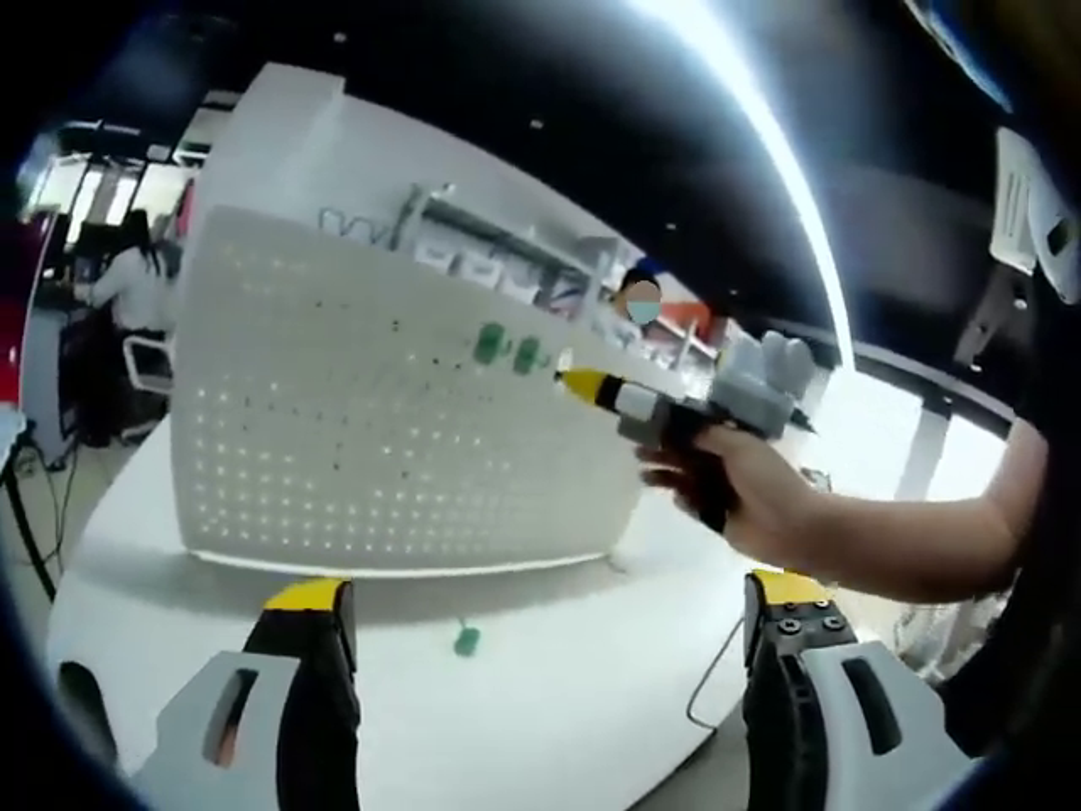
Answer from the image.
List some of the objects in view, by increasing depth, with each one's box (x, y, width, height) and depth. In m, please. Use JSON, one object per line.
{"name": "white pegboard", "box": [172, 208, 507, 368], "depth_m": 0.306}
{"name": "green plastic part", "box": [454, 627, 27, 30], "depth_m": 0.342}
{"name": "green plastic part", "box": [473, 323, 32, 42], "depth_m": 0.376}
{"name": "green plastic part", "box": [513, 336, 27, 39], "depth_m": 0.408}
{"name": "metal shelf rack", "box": [390, 184, 326, 184], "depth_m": 2.005}

